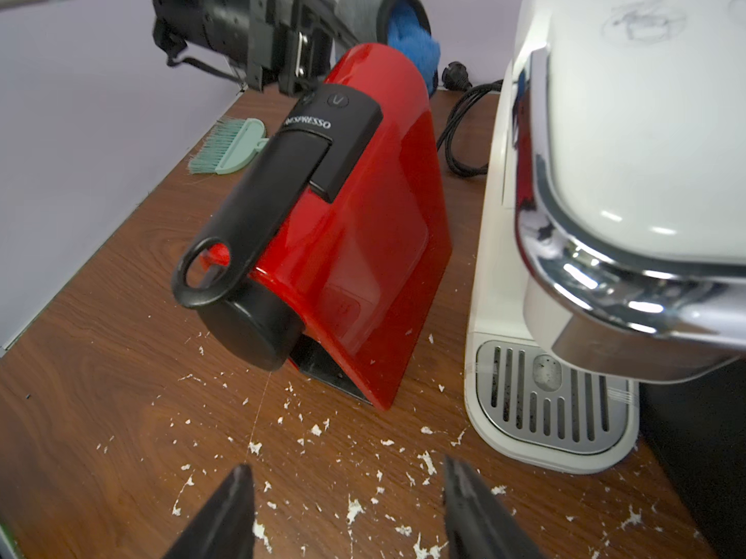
Query: How far forward must the end effector still travel before its fingertips draw even with the red machine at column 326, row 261, in cm? Tell me briefly.
Result: Something like 10.8 cm.
Query: So is the blue fluffy cloth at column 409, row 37 left of the fingers, or right of them? Tell me briefly.
Result: Right!
Query: lateral/vertical alignment correction for the red machine
[cm] Tell me briefly.
Result: I'd say 0.6 cm to the left and 1.6 cm up.
Query: How far does the drip tray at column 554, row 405 sit to either side of the jaws, in cm? Tell me briefly.
Result: About 15.9 cm to the right, I think.
Query: up or down in the cam view to aim at the blue fluffy cloth
Tell me briefly.
Result: Head up to aim at the blue fluffy cloth.
Query: How far does the arm still need to advance before the fingertips are even with the blue fluffy cloth, in cm? Tell me briefly.
Result: About 26.7 cm along the axis.
